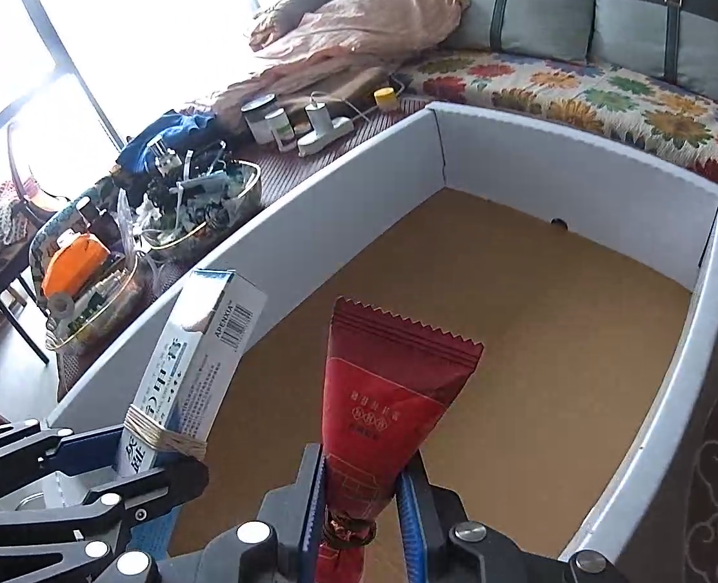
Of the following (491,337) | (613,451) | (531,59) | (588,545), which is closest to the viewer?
(588,545)

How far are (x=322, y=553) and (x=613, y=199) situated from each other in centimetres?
33.2

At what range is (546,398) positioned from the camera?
0.785 feet

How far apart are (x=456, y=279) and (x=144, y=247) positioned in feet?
1.866

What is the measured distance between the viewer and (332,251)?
1.214 feet

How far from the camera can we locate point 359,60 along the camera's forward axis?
0.991 meters

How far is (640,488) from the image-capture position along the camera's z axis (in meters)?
0.106

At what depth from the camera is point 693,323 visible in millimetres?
143

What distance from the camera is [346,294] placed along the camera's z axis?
358 mm

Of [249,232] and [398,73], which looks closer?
[249,232]

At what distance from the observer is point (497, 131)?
0.339m

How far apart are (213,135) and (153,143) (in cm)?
21.4

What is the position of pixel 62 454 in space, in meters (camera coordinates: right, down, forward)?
(-0.136, 0.067, 0.131)

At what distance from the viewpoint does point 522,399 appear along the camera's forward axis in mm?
244

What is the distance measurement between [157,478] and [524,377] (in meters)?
0.234

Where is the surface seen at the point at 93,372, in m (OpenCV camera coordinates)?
(-0.199, 0.053, 0.245)

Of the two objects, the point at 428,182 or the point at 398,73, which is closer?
the point at 428,182

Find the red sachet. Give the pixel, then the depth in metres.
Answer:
(384, 396), 0.099 metres
